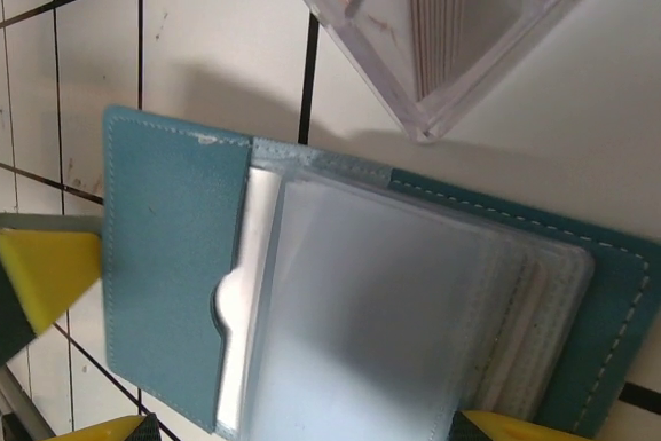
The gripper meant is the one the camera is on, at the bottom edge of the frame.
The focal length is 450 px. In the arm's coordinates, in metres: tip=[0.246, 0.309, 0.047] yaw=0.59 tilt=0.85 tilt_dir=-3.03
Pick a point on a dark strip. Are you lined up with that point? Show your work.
Dark strip: at (634, 394)
Where the gripper would land, going straight down: (353, 413)
Error right in the image ≈ 0.049 m
Error up in the image ≈ 0.012 m
Image right, in the arm's axes = (cos(yaw), sin(yaw)) = (cos(0.59), sin(0.59)) = (0.831, 0.556)
Image up, in the arm's axes = (-sin(yaw), cos(yaw)) = (-0.556, 0.831)
Move = error right · image right + error up · image up = 0.049 · (0.831, 0.556) + 0.012 · (-0.556, 0.831) = (0.034, 0.037) m
New position = tip + move = (0.246, 0.309) + (0.034, 0.037) = (0.280, 0.346) m
Length of the move = √(0.034² + 0.037²) = 0.050 m
Lined up (within 0.02 m)? 0.050 ≥ 0.02, so no
